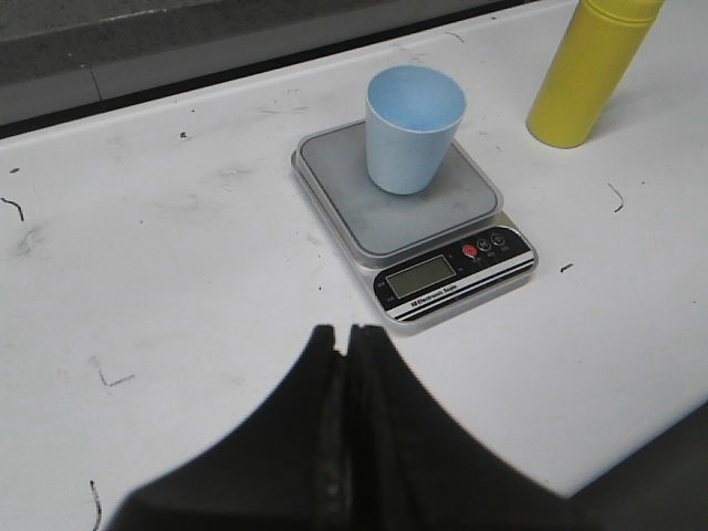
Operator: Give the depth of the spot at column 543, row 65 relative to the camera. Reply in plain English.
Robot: The distance between the lens and the spot at column 543, row 65 is 64.6 centimeters.
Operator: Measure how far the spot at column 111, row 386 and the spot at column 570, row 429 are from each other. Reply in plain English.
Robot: The 3D distance between the spot at column 111, row 386 and the spot at column 570, row 429 comes to 32.2 centimeters.
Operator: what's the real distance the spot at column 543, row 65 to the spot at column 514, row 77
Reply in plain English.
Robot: The vector from the spot at column 543, row 65 to the spot at column 514, row 77 has a length of 4.7 centimeters.
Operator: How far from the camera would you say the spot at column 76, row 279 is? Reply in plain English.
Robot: The spot at column 76, row 279 is at a depth of 42.5 centimeters.
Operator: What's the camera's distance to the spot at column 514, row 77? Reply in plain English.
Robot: The range from the camera to the spot at column 514, row 77 is 62.8 centimeters.
